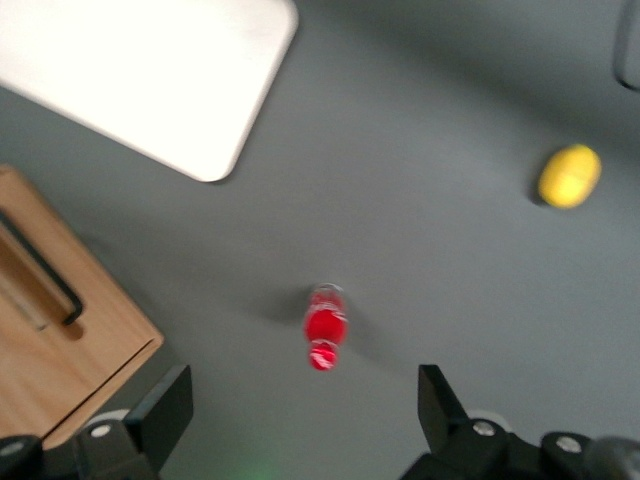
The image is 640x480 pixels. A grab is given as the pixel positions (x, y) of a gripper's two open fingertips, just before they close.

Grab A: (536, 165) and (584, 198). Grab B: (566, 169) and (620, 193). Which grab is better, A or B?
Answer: A

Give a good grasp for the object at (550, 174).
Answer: [[537, 164], [592, 188]]

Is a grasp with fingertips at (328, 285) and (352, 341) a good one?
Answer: No

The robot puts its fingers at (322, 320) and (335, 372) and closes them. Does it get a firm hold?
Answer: Yes

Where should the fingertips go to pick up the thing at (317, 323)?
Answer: [[303, 340], [341, 350]]

